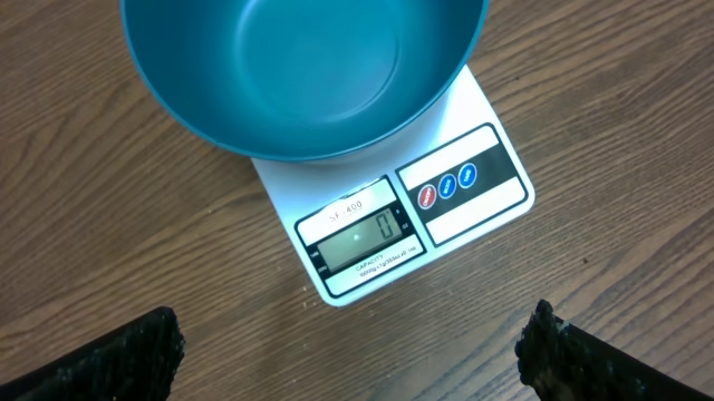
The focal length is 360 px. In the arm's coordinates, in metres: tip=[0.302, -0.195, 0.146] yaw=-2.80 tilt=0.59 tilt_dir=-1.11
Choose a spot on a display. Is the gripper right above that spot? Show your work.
Display: pixel (359, 241)
Spot straight below the gripper: (373, 281)
Offset right in the image ≈ -0.009 m
Offset up in the image ≈ 0.025 m
Image right, in the arm's axes = (cos(yaw), sin(yaw)) = (cos(-2.80), sin(-2.80)) = (-0.942, -0.335)
Image up, in the arm's axes = (-sin(yaw), cos(yaw)) = (0.335, -0.942)
Move = offset right × image right + offset up × image up = -0.009 × (-0.942, -0.335) + 0.025 × (0.335, -0.942) = (0.017, -0.021) m
Goal = tip + move = (0.302, -0.195) + (0.017, -0.021) = (0.319, -0.216) m
Length of the move = √(0.017² + (-0.021)²) = 0.027 m
Lined up (within 0.02 m)? 0.027 ≥ 0.02, so no
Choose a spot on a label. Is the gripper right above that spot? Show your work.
Label: pixel (347, 209)
Spot straight below the gripper: (373, 281)
Offset right in the image ≈ -0.017 m
Offset up in the image ≈ 0.045 m
Image right, in the arm's axes = (cos(yaw), sin(yaw)) = (cos(-2.80), sin(-2.80)) = (-0.942, -0.335)
Image up, in the arm's axes = (-sin(yaw), cos(yaw)) = (0.335, -0.942)
Move = offset right × image right + offset up × image up = -0.017 × (-0.942, -0.335) + 0.045 × (0.335, -0.942) = (0.031, -0.037) m
Goal = tip + move = (0.302, -0.195) + (0.031, -0.037) = (0.333, -0.232) m
Length of the move = √(0.031² + (-0.037)²) = 0.048 m
Lined up (within 0.02 m)? 0.048 ≥ 0.02, so no
